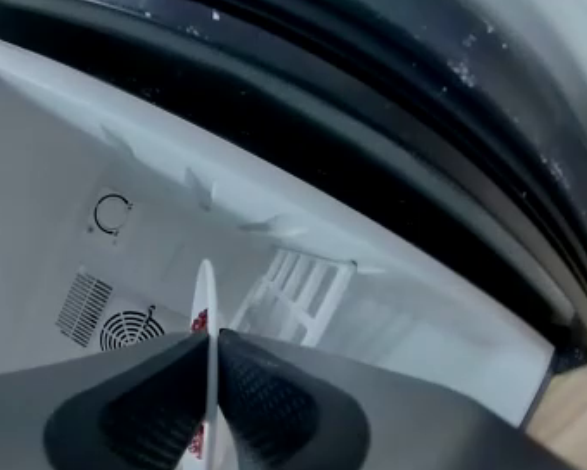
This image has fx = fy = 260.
How far into the scene is point (23,151), counting from the camera? No need to be exact. Tell me briefly.

Point (23,151) sits about 11 cm away.

How far into the scene is point (252,424), counting from the camera? No need to be exact. Tell me briefly.

Point (252,424) sits about 9 cm away.

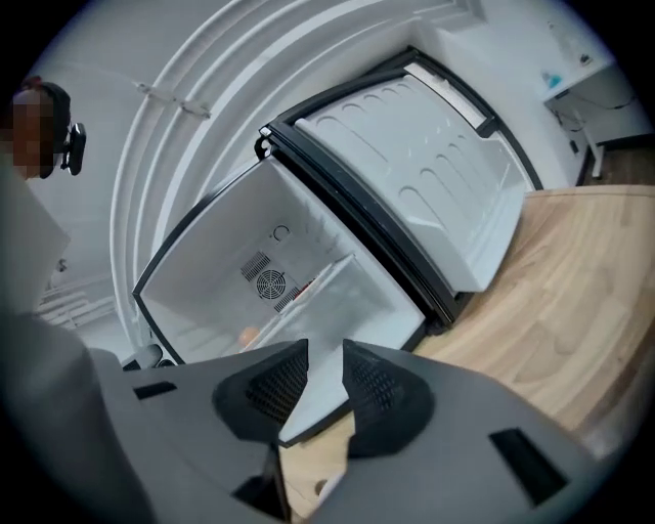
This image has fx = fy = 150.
How far into the scene is point (285,145), counting from the camera? No need to be exact. Tell me briefly.

Point (285,145) sits about 19 cm away.

How far into the scene is point (391,237), counting from the camera? No need to be exact. Tell me briefly.

Point (391,237) sits about 20 cm away.

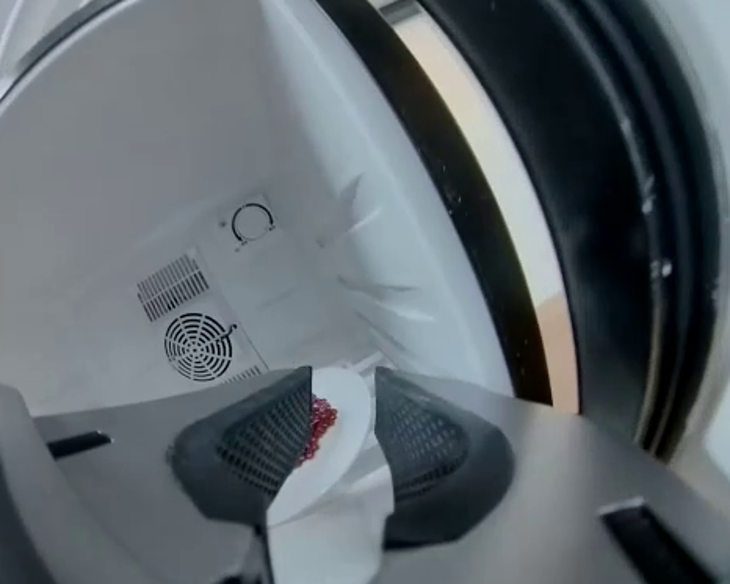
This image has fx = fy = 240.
How far into the scene is point (185,374), counting from the camera? No need to be exact. Tell me briefly.

Point (185,374) sits about 23 cm away.

How far into the scene is point (278,335), counting from the camera? No need to be exact. Tell me briefly.

Point (278,335) sits about 25 cm away.

